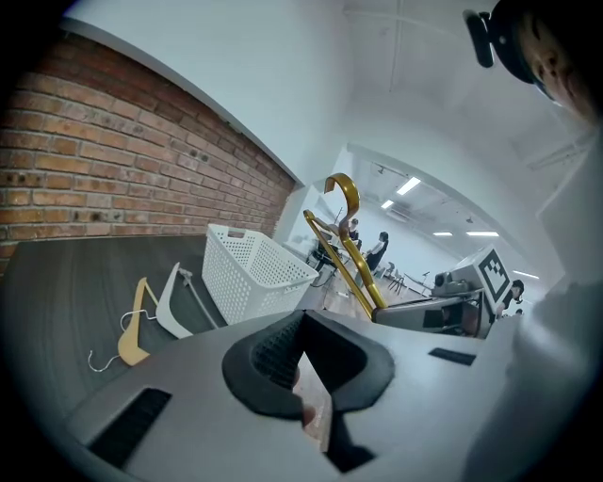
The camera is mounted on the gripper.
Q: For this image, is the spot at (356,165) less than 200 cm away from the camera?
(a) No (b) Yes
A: a
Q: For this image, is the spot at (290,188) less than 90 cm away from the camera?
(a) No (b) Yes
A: a
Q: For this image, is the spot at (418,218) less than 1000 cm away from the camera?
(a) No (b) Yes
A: b
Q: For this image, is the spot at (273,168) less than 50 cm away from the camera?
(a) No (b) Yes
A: a
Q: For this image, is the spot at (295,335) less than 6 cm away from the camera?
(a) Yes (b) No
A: b
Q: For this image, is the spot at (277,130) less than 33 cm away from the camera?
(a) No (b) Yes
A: a
